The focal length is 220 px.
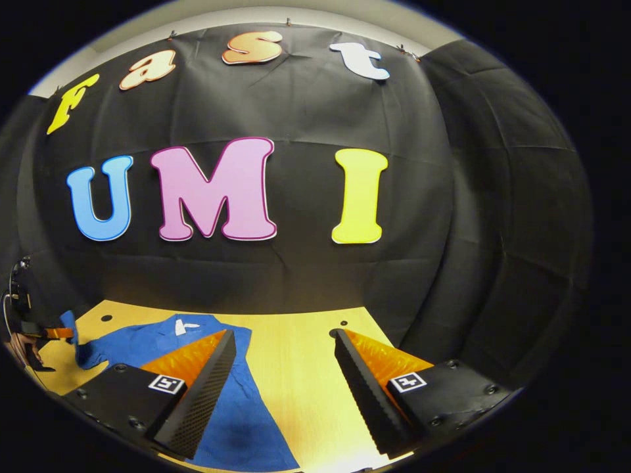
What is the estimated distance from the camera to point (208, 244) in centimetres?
54.8

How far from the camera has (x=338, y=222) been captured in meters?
0.617

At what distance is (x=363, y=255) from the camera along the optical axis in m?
0.670

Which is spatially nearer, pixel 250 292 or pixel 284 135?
pixel 284 135

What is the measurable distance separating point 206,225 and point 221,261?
13.1 cm

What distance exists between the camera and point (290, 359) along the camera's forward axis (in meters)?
0.435

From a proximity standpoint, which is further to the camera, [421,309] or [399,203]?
[421,309]

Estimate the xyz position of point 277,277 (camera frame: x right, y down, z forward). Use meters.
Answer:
(-0.114, 0.144, 0.627)

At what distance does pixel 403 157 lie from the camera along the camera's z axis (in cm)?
61.1

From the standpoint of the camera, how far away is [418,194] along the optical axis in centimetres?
65.5

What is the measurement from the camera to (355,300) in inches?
28.52

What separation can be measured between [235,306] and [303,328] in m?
0.244

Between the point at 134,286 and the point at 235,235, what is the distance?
0.470 meters

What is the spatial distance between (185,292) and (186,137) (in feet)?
1.827

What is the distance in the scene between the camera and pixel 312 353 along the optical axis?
1.522ft

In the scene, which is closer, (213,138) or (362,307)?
(213,138)

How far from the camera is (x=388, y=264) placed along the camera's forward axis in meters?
0.702

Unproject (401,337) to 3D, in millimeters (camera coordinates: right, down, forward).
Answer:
(435, 533, 837)

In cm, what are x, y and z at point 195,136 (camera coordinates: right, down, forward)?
(-31.4, -32.1, 45.0)

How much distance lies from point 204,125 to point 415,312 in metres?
1.097

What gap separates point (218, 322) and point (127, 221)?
47.9 centimetres
